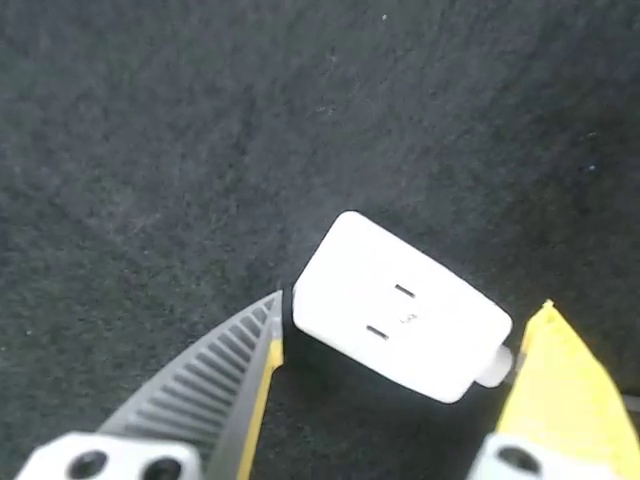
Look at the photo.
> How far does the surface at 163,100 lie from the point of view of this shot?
I'd say 11.9 cm.
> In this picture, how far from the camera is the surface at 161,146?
Looks like 12.1 cm.
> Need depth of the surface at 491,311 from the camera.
12.3 cm, roughly.
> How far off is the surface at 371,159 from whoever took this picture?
The surface at 371,159 sits about 12.3 cm away.
